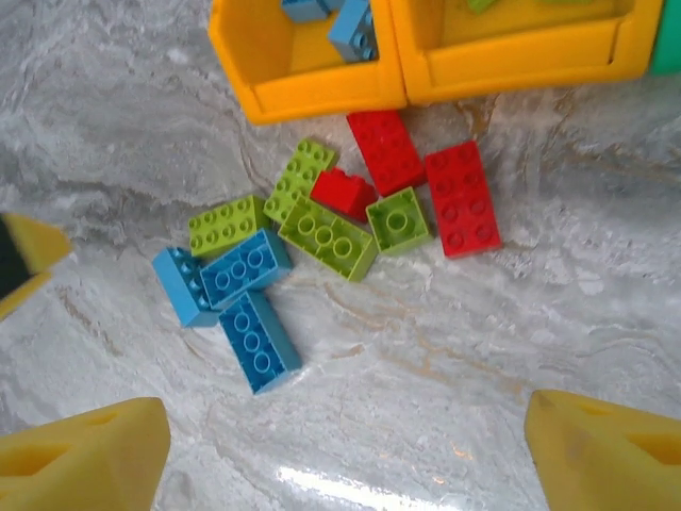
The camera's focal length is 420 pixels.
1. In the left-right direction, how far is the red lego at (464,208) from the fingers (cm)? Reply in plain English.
My estimate is 7.0 centimetres right.
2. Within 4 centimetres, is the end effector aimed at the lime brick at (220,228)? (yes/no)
No.
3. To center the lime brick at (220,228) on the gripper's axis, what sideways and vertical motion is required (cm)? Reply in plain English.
Shift 9.2 centimetres left and 4.3 centimetres down.
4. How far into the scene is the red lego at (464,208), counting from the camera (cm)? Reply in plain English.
Estimated at 23.8 centimetres.
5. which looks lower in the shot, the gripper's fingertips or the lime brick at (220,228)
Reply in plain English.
In the shot, the gripper's fingertips appear lower than the lime brick at (220,228).
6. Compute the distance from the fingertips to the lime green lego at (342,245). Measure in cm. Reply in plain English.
Looks like 18.2 centimetres.
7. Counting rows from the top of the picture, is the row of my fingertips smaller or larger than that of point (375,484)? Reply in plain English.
The row number is smaller for the fingertips.
